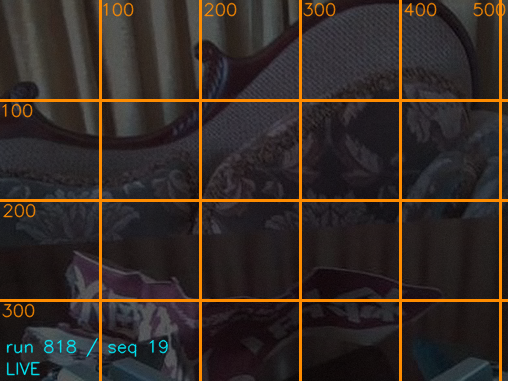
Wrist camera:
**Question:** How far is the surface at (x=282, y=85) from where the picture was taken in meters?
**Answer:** Roughly 1.52 meters.

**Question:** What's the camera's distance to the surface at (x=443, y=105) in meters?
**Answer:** Roughly 1.29 meters.

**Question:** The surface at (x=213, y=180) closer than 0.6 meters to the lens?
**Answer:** Nope.

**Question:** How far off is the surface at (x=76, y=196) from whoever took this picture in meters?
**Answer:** Roughly 1.39 meters.

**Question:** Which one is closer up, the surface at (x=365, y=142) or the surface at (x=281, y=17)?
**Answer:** The surface at (x=365, y=142).

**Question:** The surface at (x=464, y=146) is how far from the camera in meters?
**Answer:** Roughly 1.27 meters.

